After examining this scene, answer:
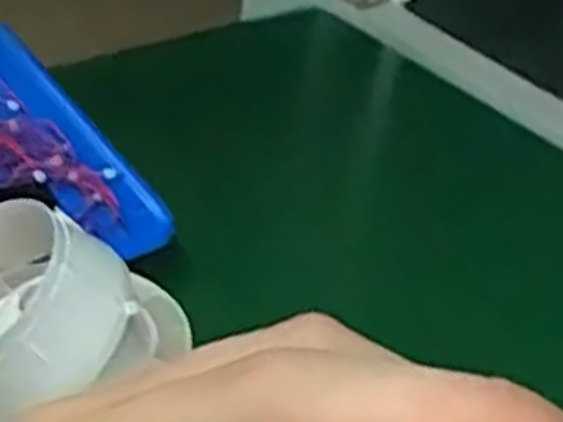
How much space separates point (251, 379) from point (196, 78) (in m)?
0.91

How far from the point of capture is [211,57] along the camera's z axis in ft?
3.37

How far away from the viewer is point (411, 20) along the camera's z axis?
106.7 centimetres

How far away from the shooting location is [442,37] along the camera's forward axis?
1.07 m

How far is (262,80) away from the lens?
106.8 centimetres

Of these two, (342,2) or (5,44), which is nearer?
(5,44)

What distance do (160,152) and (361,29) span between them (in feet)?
0.74

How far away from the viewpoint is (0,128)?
2.468 feet

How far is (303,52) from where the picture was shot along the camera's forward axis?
1.06 m

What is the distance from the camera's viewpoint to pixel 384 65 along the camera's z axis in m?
1.05

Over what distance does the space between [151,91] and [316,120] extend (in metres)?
0.16

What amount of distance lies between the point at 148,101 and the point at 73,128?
266mm

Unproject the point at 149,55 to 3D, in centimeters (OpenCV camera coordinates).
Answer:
(-11.8, -13.9, 101.7)

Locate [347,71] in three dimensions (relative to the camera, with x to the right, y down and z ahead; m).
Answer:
(0.061, -0.130, 1.069)

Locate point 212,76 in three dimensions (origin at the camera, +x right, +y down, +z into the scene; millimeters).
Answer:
(-63, -123, 1043)

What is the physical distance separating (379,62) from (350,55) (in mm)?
28

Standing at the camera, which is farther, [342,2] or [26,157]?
[342,2]

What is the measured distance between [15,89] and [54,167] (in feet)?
0.28

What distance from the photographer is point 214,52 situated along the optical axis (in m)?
1.02

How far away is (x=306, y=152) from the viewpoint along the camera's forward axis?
1.11 metres
